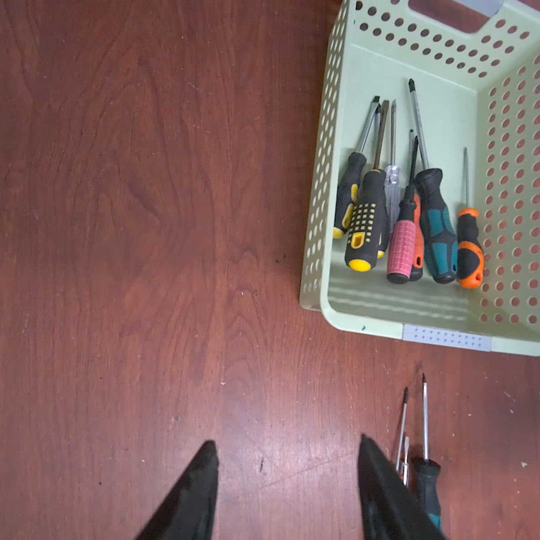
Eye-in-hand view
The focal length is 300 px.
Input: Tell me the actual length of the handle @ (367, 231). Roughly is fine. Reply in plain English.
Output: I'd say 99 millimetres.
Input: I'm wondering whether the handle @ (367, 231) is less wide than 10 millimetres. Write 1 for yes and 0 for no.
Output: 0
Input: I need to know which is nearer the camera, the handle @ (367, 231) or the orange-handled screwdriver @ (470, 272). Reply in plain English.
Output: It looks like the handle is nearer.
